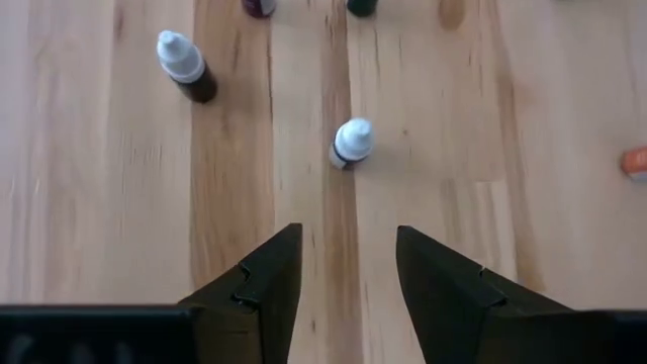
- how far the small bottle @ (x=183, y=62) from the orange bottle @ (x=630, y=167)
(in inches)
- 9.7 in
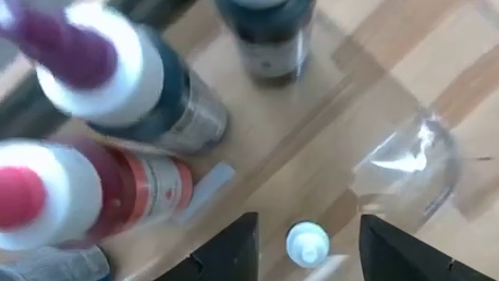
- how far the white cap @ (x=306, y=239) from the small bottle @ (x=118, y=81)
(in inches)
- 3.6 in
